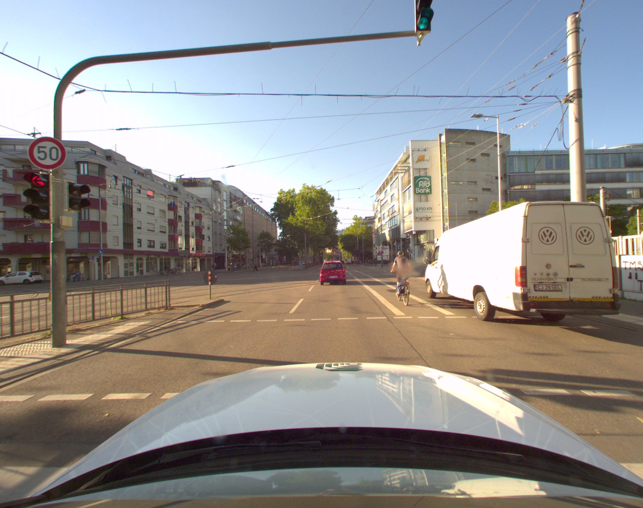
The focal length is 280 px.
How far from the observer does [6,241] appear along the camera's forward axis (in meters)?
35.5

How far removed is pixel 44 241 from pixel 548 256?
48.8 meters

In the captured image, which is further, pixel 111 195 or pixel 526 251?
pixel 111 195

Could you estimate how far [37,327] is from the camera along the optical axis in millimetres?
7780

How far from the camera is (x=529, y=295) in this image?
4.99 meters

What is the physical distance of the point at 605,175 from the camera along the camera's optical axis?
170 ft

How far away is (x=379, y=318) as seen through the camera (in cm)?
678

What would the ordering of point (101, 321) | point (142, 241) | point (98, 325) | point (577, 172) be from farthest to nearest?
point (142, 241)
point (577, 172)
point (101, 321)
point (98, 325)

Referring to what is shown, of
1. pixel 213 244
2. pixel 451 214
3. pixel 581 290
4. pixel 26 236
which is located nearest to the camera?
pixel 581 290

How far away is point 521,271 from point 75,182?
877 cm

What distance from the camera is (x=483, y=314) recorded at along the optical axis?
654cm

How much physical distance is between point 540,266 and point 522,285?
19.0 inches

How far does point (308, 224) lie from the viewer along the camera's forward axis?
5535 cm

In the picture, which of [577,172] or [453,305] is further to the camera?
[577,172]

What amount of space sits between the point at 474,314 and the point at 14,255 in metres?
49.5

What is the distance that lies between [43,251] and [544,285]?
4702cm

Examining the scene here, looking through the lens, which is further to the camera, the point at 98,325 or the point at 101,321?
the point at 101,321

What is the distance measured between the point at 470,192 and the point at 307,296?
2012 inches

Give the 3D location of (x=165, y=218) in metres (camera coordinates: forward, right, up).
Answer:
(52.27, -28.02, 6.24)

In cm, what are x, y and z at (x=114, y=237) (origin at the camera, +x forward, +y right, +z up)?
(3999, -2818, 221)

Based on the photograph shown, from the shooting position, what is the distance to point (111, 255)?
39.3 metres

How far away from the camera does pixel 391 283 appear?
1640 cm

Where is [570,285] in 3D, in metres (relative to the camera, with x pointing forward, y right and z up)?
(4.95, 4.59, -0.57)
